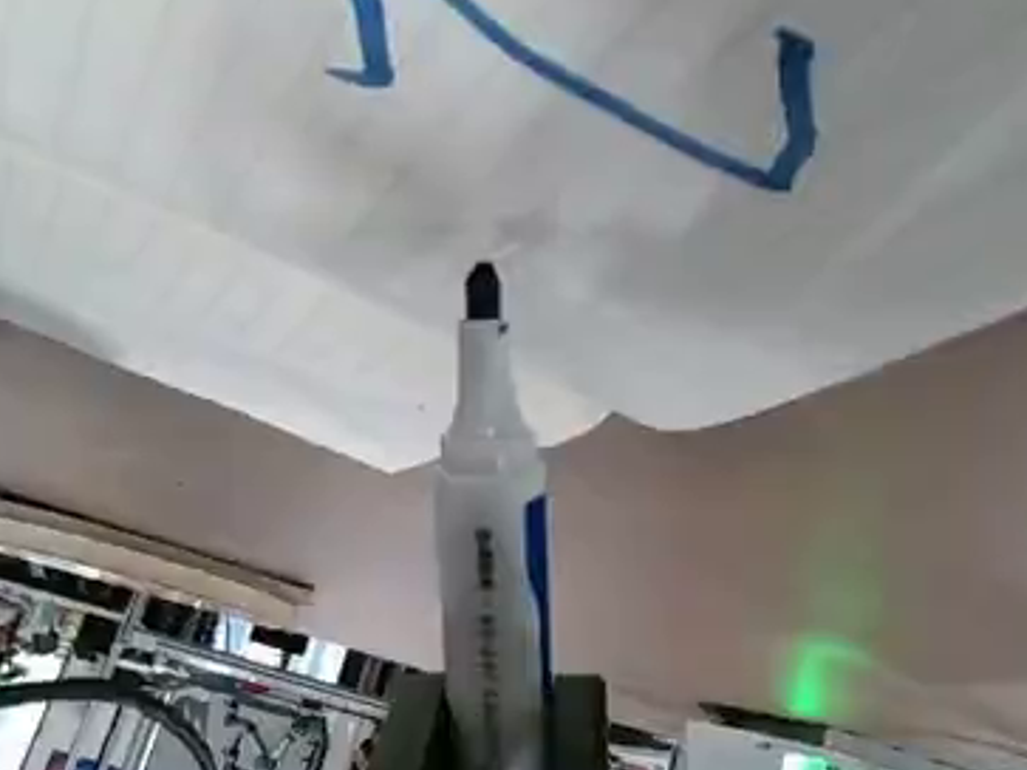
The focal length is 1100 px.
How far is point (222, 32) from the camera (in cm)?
12.7
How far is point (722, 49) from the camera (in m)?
0.110
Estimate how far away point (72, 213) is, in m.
0.195
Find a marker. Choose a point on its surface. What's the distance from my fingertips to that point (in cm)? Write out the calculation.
Where the fingertips would meet: at (509, 720), depth: about 15.6 cm
Marker: at (493, 479), depth: about 13.2 cm
Ahead = object depth - fingertip depth = 13.2 - 15.6 = -2.4 cm
Right of the fingertips: about -0.1 cm
Down from the fingertips: about -3.7 cm
Total distance = sqrt(ahead^2 + right^2 + down^2) = sqrt((-2.4)^2 + (-0.1)^2 + (-3.7)^2) = 4.4 cm
